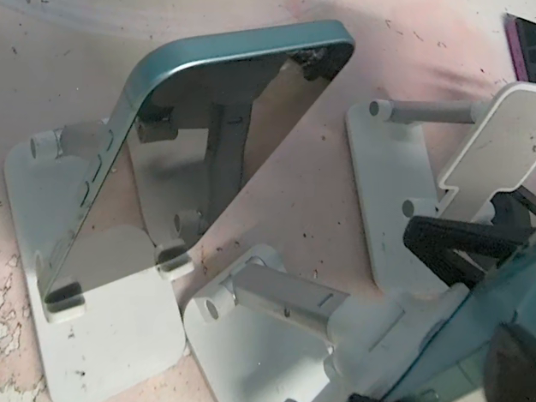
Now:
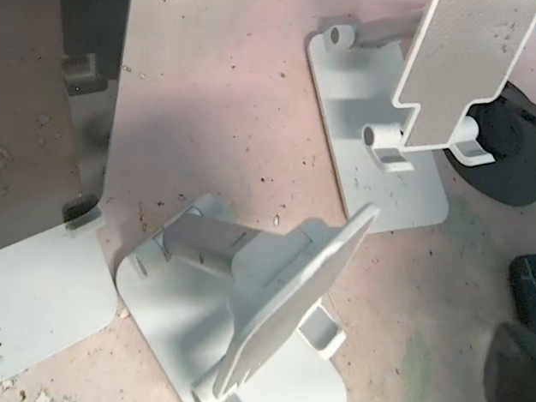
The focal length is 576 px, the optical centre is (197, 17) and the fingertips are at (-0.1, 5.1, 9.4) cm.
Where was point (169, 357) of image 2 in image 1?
[232, 398]
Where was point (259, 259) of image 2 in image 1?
[357, 322]
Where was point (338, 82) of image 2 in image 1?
[373, 152]
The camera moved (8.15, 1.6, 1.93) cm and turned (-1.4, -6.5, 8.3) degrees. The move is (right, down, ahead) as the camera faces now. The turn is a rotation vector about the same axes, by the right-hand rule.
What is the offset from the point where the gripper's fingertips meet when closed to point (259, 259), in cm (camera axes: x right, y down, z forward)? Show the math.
In image 1: (357, 322)
Lens distortion: small
Without the rotation = (357, 322) rotated by (1.4, 6.5, -8.3) degrees = (471, 285)
Shift in x = 471 - 259 = 212 px
Pixels from centre = 471 - 197 = 274 px
Depth = (focal length · move right - pixels from centre · move ahead) / shift = (576 · 8.15 - 274 · 1.93) / 212 = (4694.4 - 528.82) / 212 = 4165.58 / 212 = 19.6 cm
Right of the camera ≈ 2.1 cm
Down from the camera ≈ 7.6 cm
Offset = (right, down, depth) - fingertips = (2.1, 7.6, 19.6) - (-0.1, 5.1, 9.4) = (2.2, 2.5, 10.2) cm
If I closed now, would that point be between the fingertips? no
